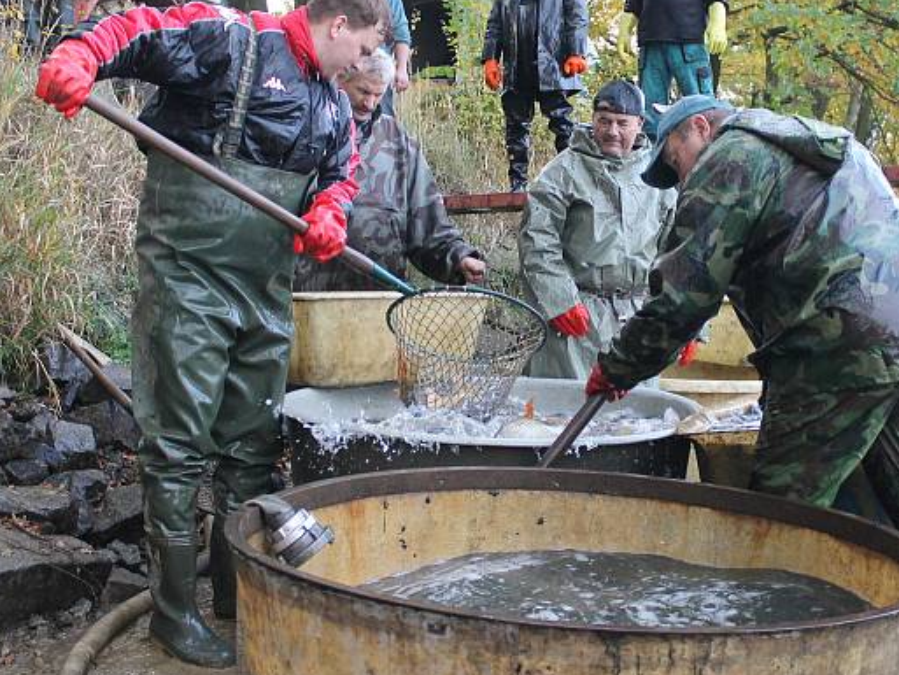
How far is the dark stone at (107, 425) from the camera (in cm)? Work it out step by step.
Endpoints: (87, 404), (134, 450)
True size ≈ 31.3 cm
Size in pixels = sqrt((134 - 87)^2 + (450 - 404)^2) = 66 px
Focal length ≈ 1160 px
Distance = focal length * true size / size in pixels = 1160 * 31.3 / 66 = 550.1 cm
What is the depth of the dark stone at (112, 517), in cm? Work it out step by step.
Endpoints: (81, 536), (140, 486)
True size ≈ 31.8 cm
Size in pixels = sqrt((140 - 81)^2 + (536 - 486)^2) = 77 px
Distance = focal length * true size / size in pixels = 1160 * 31.8 / 77 = 479.1 cm
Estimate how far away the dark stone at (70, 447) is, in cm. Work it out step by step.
Endpoints: (69, 420), (69, 469)
True size ≈ 21.6 cm
Size in pixels = 469 - 420 = 49 px
Distance = focal length * true size / size in pixels = 1160 * 21.6 / 49 = 511.3 cm
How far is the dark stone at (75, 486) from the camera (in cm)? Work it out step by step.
Endpoints: (46, 481), (109, 481)
True size ≈ 26.8 cm
Size in pixels = 109 - 46 = 63 px
Distance = focal length * true size / size in pixels = 1160 * 26.8 / 63 = 493.5 cm
